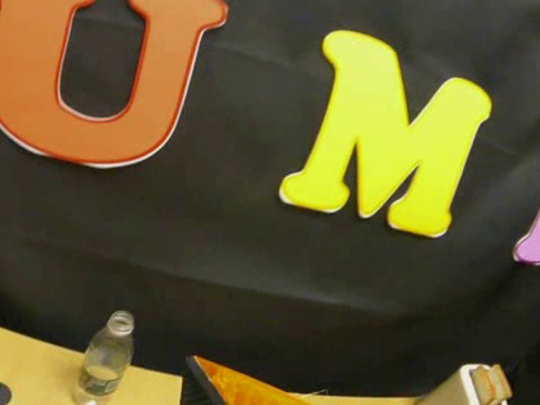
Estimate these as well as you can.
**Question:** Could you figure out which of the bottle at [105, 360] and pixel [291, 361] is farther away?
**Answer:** pixel [291, 361]

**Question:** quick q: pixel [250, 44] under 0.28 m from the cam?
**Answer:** No

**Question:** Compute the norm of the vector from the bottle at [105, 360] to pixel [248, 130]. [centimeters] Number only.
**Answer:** 36.9

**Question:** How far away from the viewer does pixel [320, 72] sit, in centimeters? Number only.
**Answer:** 53.1

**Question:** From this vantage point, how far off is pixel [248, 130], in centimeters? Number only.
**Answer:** 53.8

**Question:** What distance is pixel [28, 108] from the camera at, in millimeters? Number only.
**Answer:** 450

